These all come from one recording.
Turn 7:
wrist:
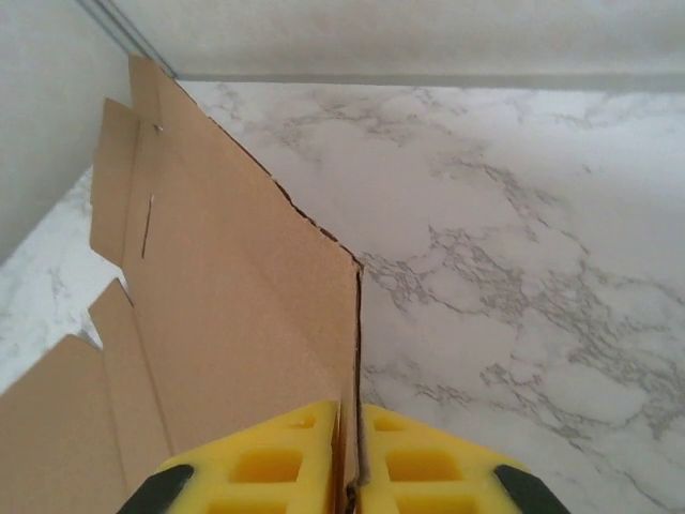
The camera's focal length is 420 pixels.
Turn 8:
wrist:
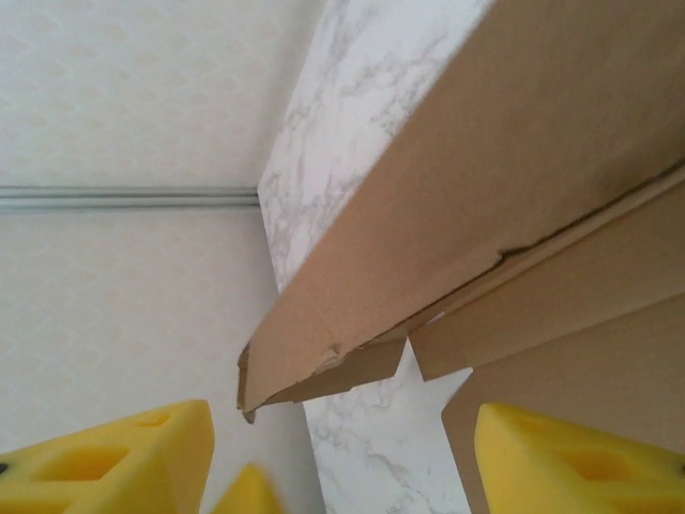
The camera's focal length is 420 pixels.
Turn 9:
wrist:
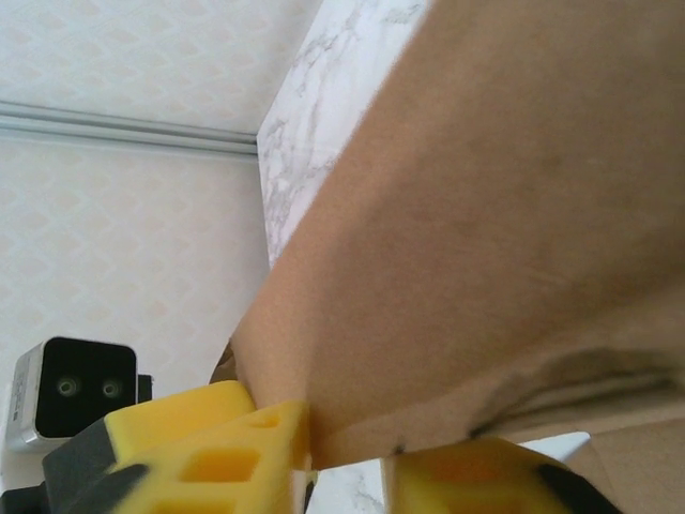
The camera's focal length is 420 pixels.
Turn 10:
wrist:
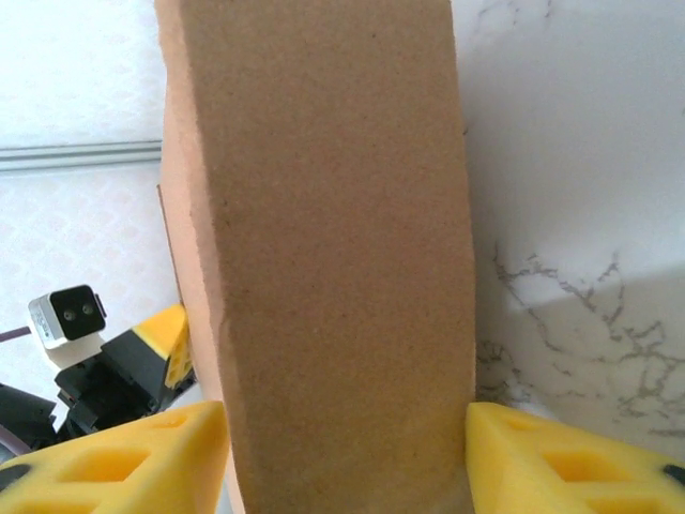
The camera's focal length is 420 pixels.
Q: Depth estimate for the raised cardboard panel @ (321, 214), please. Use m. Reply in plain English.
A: 0.072 metres.
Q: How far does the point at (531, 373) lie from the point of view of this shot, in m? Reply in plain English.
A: It's about 0.098 metres away.
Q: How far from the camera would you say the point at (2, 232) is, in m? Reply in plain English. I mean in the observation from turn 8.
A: 0.666 metres.
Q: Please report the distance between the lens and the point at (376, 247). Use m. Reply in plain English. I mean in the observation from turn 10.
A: About 0.076 metres.
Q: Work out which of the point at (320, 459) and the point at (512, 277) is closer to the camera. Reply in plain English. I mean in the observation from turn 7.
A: the point at (320, 459)
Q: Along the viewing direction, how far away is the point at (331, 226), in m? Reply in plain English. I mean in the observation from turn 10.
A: Somewhere near 0.073 metres.
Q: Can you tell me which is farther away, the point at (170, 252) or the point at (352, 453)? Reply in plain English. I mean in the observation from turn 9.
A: The point at (170, 252), it's more distant.
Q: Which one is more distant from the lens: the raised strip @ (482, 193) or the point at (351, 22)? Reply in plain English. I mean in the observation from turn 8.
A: That's the point at (351, 22).
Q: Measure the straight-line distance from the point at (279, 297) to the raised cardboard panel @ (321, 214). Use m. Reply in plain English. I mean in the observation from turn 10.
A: They're about 0.016 metres apart.
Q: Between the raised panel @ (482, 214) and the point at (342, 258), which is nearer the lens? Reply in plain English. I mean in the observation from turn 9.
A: The raised panel @ (482, 214) is in front.
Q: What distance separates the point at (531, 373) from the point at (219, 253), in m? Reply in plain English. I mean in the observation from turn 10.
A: Close to 0.076 metres.
